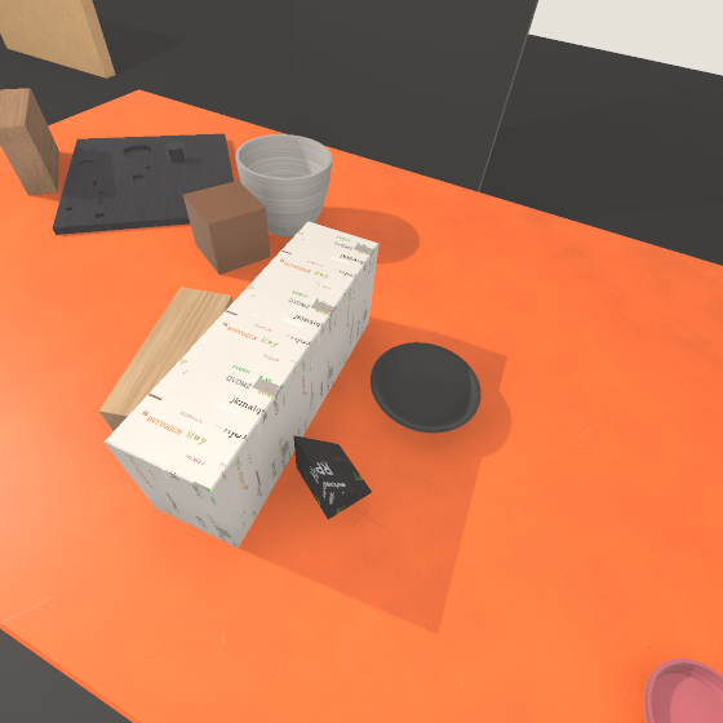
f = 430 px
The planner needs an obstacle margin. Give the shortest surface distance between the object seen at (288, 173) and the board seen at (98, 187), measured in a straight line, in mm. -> 17
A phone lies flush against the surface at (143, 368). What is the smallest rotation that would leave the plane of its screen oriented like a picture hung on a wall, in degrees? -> 90
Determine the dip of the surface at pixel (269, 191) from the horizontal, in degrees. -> 84
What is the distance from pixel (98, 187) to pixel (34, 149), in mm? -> 62
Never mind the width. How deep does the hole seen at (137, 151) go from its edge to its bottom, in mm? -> 6
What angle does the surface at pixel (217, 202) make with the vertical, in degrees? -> 90
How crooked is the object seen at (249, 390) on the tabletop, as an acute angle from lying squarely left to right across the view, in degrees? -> 68
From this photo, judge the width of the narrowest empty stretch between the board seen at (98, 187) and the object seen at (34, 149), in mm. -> 9
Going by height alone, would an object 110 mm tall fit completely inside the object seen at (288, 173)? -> no
